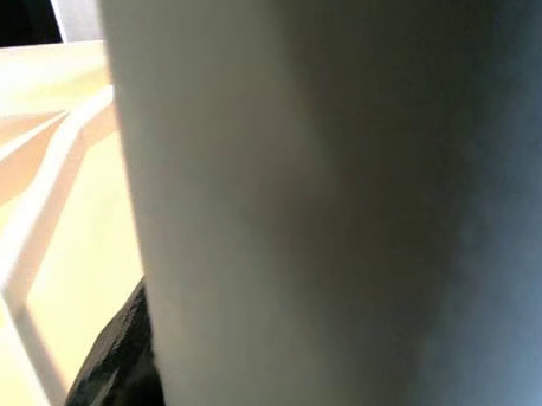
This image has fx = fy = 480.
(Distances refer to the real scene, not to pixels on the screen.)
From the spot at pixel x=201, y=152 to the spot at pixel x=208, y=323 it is 2 centimetres.
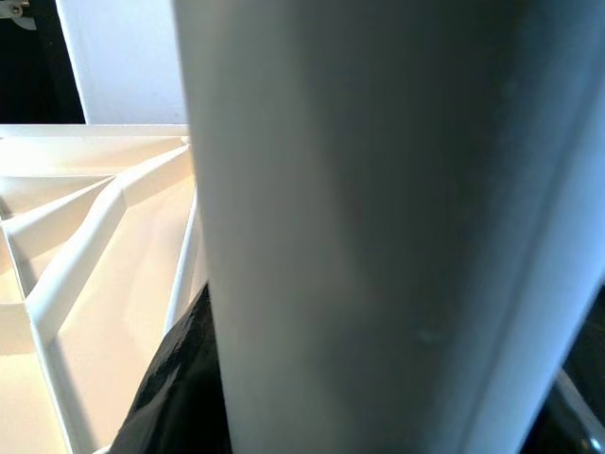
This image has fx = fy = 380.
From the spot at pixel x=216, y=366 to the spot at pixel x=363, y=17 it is 6 centimetres.
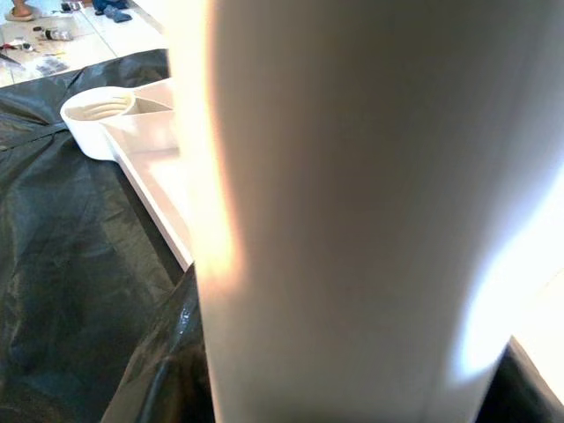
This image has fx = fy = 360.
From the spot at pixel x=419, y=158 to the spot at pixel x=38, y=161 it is 33 centimetres.
